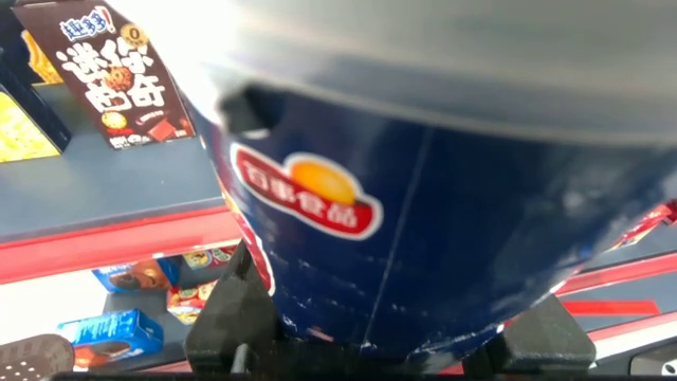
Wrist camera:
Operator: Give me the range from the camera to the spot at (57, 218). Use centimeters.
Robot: about 33.6 cm
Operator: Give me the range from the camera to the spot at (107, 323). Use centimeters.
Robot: about 59.8 cm
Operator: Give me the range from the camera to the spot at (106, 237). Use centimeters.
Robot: about 34.0 cm
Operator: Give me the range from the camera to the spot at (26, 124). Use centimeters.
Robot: about 34.9 cm
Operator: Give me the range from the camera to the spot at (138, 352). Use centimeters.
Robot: about 63.0 cm
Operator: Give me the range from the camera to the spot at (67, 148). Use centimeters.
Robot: about 38.7 cm
